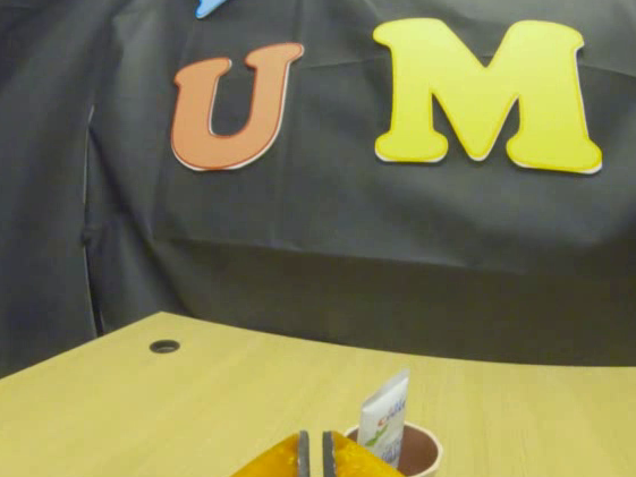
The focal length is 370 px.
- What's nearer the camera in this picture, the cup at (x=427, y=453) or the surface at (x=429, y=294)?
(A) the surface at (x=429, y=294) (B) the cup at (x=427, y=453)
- B
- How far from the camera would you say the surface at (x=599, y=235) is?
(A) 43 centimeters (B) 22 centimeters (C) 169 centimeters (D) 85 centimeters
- A
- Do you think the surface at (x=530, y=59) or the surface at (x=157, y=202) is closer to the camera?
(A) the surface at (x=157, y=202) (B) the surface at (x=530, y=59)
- B
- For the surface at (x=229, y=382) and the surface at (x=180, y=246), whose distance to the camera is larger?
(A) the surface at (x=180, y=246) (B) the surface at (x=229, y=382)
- A
